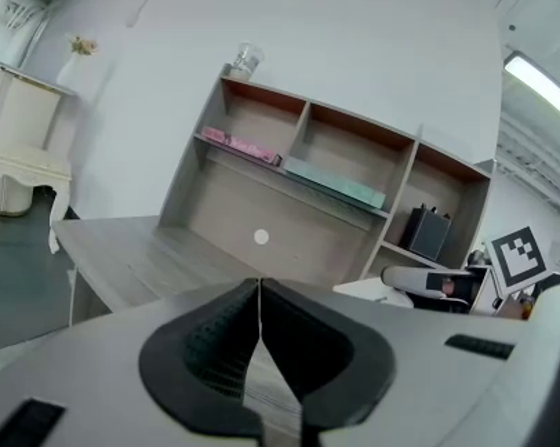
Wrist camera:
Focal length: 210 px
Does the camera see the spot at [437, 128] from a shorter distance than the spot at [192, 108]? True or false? true
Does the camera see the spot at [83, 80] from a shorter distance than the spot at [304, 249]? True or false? false
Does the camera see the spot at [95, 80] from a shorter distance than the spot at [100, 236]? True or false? false
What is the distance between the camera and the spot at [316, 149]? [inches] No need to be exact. That's 25 inches.
